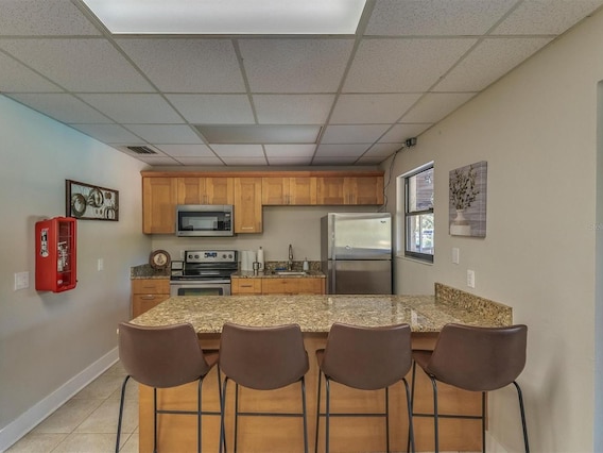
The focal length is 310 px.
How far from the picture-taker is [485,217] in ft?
6.91

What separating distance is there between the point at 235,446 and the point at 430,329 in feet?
4.45

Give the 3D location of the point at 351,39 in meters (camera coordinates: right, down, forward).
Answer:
(0.24, -0.89, 1.52)

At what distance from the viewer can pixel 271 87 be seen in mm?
2000

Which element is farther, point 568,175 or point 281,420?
point 281,420

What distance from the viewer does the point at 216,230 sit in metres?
4.21

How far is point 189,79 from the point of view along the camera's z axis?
73.2 inches

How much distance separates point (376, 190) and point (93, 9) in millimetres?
3579

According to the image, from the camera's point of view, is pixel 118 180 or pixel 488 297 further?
pixel 118 180

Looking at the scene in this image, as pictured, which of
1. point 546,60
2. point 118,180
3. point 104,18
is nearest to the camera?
point 104,18

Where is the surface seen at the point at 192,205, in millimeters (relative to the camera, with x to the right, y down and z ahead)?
(-1467, -278, 4151)

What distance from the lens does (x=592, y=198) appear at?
1404mm

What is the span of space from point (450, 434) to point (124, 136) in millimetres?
3556

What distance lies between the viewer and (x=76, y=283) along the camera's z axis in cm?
269

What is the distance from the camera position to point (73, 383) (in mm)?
2694

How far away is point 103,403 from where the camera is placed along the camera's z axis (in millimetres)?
2567

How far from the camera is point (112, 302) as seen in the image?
3381mm

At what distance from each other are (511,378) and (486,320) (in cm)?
53

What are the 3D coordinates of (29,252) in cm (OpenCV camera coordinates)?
(-202, 19, 224)

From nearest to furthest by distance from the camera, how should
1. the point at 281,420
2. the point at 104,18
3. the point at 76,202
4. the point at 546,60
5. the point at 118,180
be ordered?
the point at 104,18 < the point at 546,60 < the point at 281,420 < the point at 76,202 < the point at 118,180

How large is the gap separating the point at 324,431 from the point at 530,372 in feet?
3.99

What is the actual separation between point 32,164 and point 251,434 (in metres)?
2.50

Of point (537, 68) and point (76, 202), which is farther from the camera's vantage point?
point (76, 202)
